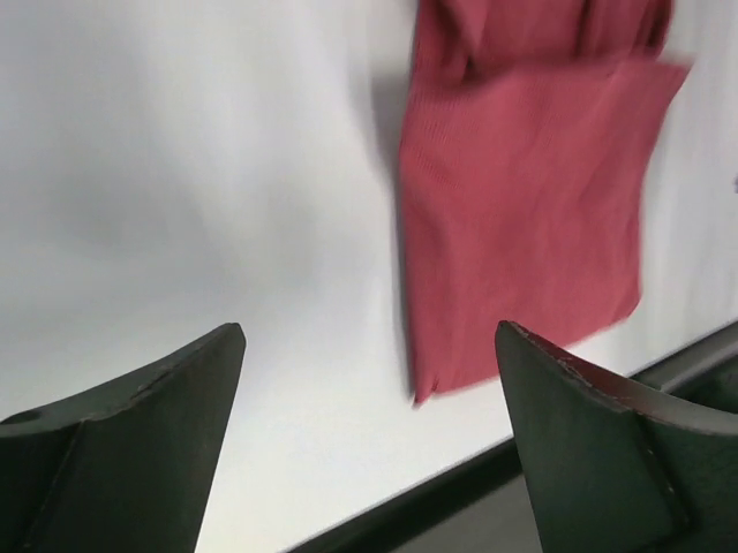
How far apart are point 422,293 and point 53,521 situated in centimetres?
18.3

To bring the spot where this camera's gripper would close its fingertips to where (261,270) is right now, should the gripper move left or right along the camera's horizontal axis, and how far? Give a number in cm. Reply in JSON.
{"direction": "left", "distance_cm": 4.3}

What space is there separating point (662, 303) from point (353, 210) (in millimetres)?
314

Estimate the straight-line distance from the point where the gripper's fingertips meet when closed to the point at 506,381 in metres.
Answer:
0.05

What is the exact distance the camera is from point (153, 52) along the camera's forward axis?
154mm

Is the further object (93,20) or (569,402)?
(93,20)

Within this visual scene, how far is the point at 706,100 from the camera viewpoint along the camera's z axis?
35.1 centimetres

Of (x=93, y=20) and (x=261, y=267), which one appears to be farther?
(x=261, y=267)

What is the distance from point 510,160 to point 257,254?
0.14 metres

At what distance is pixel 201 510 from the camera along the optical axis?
4.51 inches

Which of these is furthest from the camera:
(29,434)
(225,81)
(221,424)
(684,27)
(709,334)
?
(709,334)

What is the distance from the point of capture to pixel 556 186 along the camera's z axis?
10.16 inches

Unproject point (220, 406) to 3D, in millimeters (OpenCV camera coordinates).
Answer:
(-42, 38, 128)

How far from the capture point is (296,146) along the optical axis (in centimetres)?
18.7

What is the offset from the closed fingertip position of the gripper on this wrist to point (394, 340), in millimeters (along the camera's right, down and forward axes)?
(15, 17, 86)

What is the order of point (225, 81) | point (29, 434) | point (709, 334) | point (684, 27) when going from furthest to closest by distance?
point (709, 334) → point (684, 27) → point (225, 81) → point (29, 434)

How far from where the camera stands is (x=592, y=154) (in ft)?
0.86

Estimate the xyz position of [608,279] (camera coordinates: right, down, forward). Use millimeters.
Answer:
(168, 4, 314)

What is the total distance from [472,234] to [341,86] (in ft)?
0.32

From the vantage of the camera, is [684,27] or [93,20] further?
[684,27]

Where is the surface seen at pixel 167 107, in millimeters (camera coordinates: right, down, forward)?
(-71, -59, 160)

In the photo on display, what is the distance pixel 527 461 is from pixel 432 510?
0.620ft

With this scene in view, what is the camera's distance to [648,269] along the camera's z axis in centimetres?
35.5

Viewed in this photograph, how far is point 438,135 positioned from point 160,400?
165mm

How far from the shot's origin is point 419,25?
20.2 cm

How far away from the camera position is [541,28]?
0.750 feet

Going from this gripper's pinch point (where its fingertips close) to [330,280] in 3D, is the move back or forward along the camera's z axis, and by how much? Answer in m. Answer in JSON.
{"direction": "forward", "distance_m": 0.058}
